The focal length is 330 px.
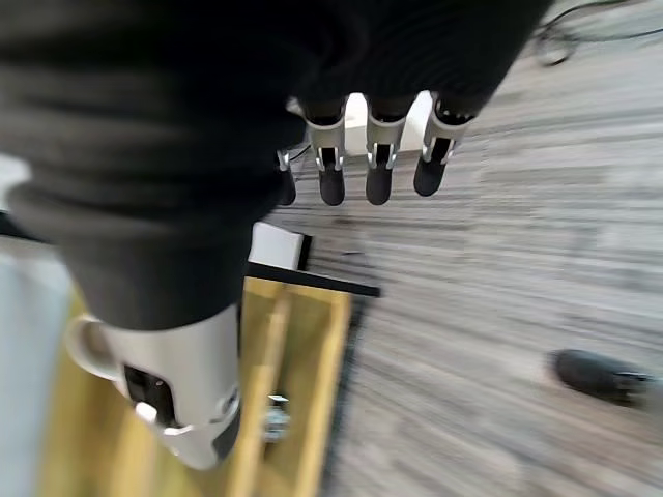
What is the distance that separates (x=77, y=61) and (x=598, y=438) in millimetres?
688

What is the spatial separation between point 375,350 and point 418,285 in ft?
0.607

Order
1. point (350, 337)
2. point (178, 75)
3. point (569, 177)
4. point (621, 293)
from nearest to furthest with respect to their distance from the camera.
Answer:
1. point (178, 75)
2. point (621, 293)
3. point (569, 177)
4. point (350, 337)

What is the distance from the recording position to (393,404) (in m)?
0.711

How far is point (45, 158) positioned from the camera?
0.151ft

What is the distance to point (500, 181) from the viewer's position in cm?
63.3

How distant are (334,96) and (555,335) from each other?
2.062ft

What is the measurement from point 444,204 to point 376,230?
6.95 inches

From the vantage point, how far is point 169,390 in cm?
6.8

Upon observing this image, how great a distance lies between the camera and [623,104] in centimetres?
52.3

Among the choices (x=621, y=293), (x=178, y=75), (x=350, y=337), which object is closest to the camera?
(x=178, y=75)

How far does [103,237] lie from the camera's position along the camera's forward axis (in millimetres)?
50

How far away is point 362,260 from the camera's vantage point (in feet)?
2.739

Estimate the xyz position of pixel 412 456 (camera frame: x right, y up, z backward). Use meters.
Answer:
(0.194, -0.395, -0.663)

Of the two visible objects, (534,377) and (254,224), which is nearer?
(254,224)

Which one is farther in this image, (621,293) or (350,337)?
(350,337)

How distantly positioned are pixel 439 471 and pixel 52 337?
737 millimetres

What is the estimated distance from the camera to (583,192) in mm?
544

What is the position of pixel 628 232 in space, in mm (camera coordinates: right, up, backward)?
(480, 48, -496)

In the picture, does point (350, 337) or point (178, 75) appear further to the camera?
point (350, 337)

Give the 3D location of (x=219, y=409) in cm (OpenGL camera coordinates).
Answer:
(-2.3, -3.4, -7.5)

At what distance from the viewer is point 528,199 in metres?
0.597

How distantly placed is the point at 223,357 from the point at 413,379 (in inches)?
27.36
